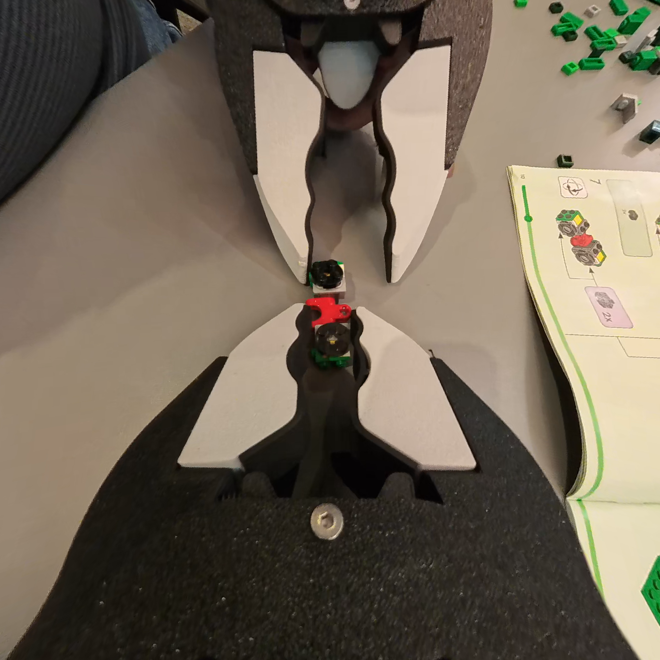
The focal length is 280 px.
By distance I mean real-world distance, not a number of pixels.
Operator: Distance from the spot at pixel column 490, row 110 to the spot at pixel column 545, row 391?
Robot: 19 centimeters
Operator: Farther one, the spot at pixel column 623, row 116 or the spot at pixel column 545, row 391?
Robot: the spot at pixel column 623, row 116
Operator: The spot at pixel column 31, row 469 or the spot at pixel column 631, row 280: which one is nearer the camera?
Robot: the spot at pixel column 31, row 469
Operator: Is the spot at pixel column 319, row 98 more distant from the camera than 5 centimeters?
Robot: yep
